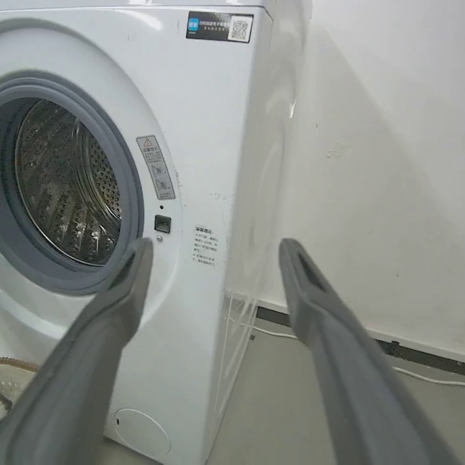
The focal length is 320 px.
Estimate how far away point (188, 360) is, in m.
0.45
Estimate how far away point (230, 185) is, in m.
0.34
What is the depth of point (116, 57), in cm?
34.3
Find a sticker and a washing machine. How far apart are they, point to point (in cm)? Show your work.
Sticker: at (147, 143), depth ~ 38.5 cm
Washing machine: at (119, 99), depth ~ 37.9 cm
Gap across the image ~ 6.1 cm
Depth gap = 38.5 - 37.9 = 0.6 cm
Straight-line distance = sqrt(gap across the image**2 + depth gap**2) = sqrt(6.1**2 + 0.6**2) = 6.1 cm
